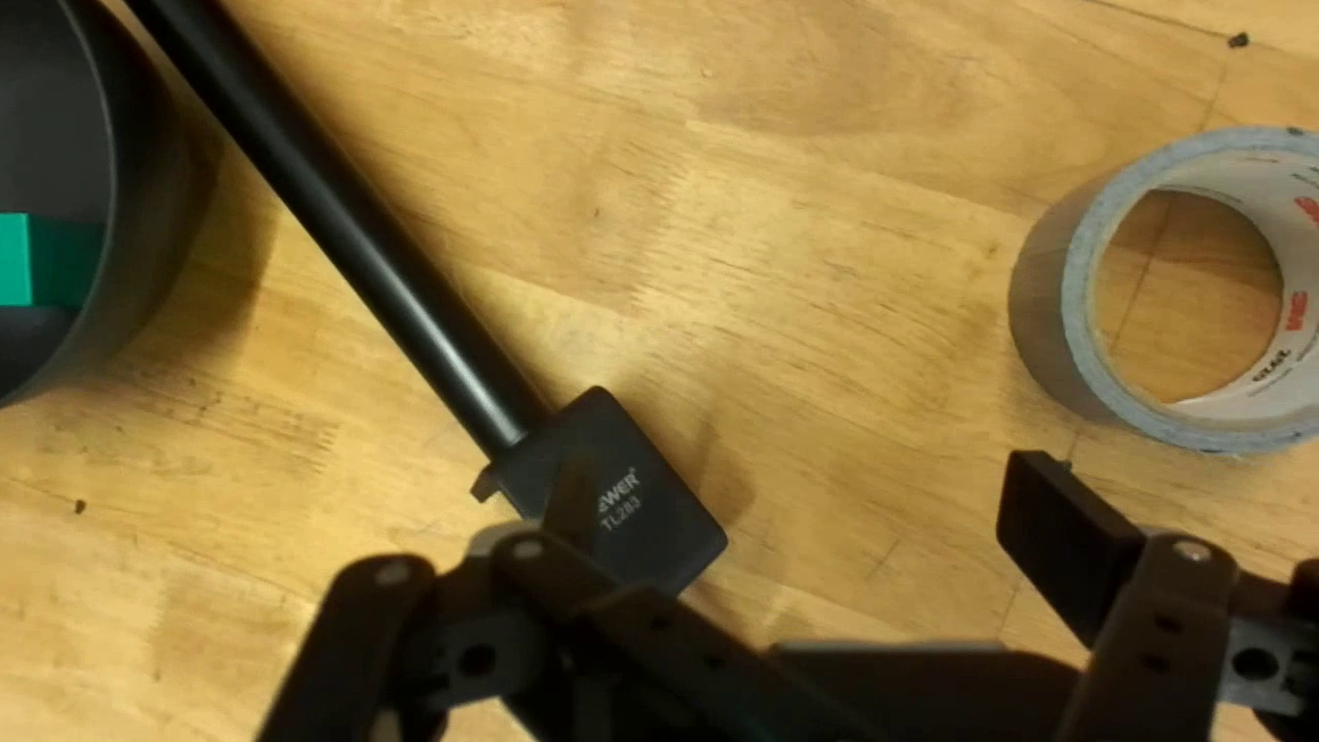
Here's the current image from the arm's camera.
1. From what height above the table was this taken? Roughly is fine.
Approx. 282 millimeters
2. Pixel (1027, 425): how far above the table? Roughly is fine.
Approx. 0 millimeters
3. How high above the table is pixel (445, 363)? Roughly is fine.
Approx. 40 millimeters
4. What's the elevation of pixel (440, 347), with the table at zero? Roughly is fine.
Approx. 40 millimeters
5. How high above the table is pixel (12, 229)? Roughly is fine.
Approx. 37 millimeters
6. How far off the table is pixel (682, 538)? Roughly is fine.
Approx. 51 millimeters
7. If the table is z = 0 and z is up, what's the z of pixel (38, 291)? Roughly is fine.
Approx. 32 millimeters
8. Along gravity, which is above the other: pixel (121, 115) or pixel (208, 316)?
Pixel (121, 115)
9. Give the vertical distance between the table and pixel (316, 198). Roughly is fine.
Approx. 41 millimeters
